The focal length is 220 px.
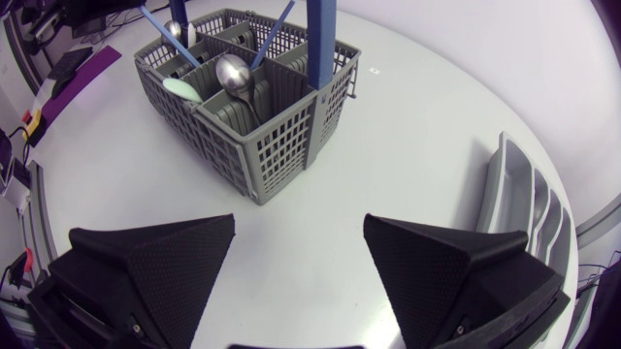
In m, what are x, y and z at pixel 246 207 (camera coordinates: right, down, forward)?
(-0.057, 0.047, 0.223)

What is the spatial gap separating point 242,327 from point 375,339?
12.8 centimetres

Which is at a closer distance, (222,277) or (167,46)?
(222,277)

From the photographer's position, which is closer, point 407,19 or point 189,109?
point 189,109

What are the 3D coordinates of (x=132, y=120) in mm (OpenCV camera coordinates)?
(-278, -70, 280)

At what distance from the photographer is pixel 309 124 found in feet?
0.583

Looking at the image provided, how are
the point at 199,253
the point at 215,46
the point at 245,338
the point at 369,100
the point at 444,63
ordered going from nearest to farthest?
1. the point at 199,253
2. the point at 245,338
3. the point at 215,46
4. the point at 369,100
5. the point at 444,63

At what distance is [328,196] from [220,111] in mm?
140

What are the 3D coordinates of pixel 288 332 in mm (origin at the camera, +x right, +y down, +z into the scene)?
(-12, 155, 159)

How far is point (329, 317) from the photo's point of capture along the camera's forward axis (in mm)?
168

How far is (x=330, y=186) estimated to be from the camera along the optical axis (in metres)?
0.241

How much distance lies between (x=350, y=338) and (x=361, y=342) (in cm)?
1.2

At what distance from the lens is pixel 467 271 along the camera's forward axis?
37 mm

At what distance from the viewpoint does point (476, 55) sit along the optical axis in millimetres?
395

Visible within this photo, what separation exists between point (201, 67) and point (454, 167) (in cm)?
34.1

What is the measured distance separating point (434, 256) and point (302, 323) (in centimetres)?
17.0

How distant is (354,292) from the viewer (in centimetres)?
18.2

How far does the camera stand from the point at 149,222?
0.203m

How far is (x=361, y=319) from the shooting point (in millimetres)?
167

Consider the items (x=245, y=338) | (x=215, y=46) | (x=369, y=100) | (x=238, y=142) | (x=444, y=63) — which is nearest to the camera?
(x=238, y=142)

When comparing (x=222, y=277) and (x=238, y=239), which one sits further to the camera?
(x=238, y=239)

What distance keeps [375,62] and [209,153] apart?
1.183ft

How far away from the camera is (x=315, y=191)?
0.779 feet
